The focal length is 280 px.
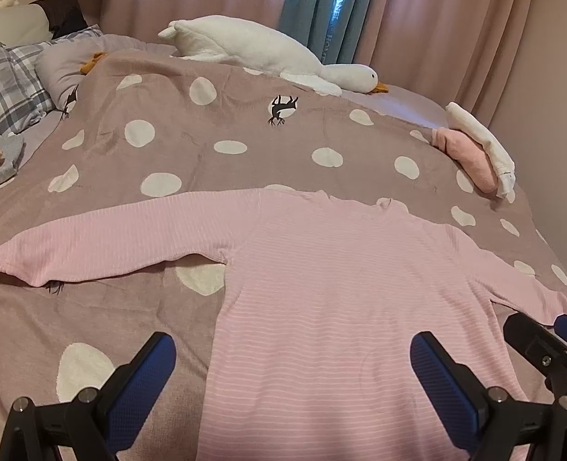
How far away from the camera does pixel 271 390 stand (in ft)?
0.675

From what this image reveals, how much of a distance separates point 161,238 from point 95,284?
0.334 feet

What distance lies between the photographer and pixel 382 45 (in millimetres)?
1126

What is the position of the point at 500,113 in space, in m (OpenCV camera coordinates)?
(1.263, -0.733, 1.202)

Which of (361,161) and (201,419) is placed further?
(361,161)

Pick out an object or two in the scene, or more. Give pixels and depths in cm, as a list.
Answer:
- bed [204, 138]: 55.4 cm

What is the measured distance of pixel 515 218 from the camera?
23.88 inches

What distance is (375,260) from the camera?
0.351 metres

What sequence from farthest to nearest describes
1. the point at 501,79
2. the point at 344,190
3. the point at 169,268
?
1. the point at 501,79
2. the point at 344,190
3. the point at 169,268

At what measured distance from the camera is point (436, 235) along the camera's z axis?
1.463 feet

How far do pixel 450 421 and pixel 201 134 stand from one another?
0.606m

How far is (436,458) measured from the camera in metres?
0.162

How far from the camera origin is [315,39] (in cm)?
114.2

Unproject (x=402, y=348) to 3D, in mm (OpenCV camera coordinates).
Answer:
(124, 122, 258)

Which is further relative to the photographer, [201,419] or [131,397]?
[201,419]

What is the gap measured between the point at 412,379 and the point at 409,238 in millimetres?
240

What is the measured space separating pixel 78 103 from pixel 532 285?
44.09 inches

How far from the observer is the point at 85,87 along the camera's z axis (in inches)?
20.31
